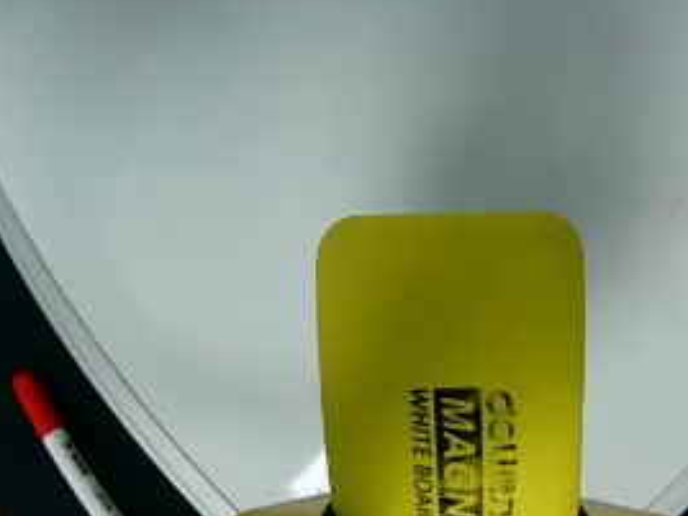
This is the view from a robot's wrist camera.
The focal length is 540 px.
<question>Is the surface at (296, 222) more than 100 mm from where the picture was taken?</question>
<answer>Yep.</answer>
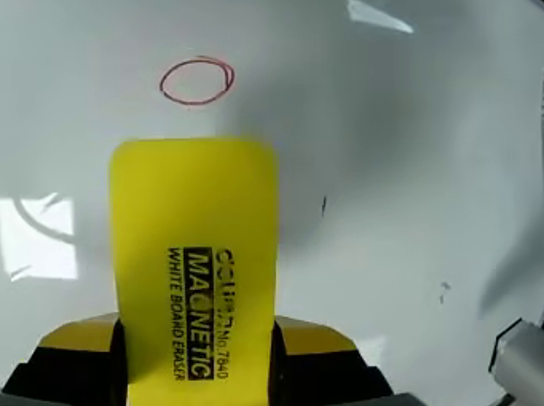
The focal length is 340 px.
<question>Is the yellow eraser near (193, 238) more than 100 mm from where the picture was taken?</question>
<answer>Nope.</answer>
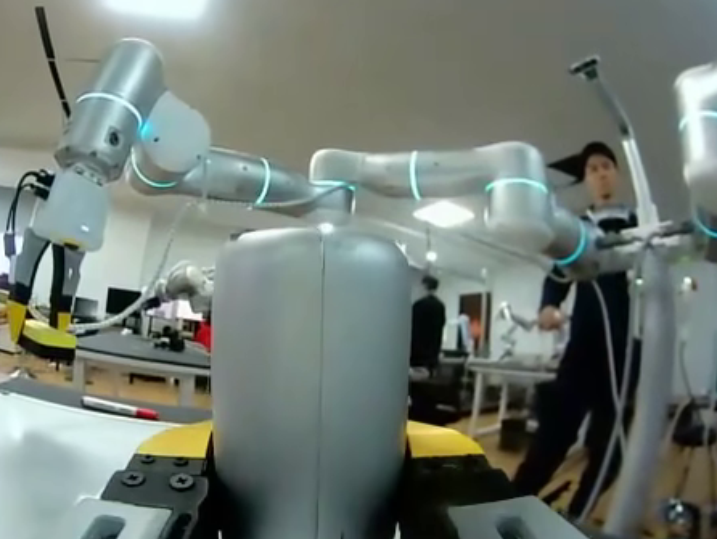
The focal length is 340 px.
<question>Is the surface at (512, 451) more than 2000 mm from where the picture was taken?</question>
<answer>Yep.</answer>
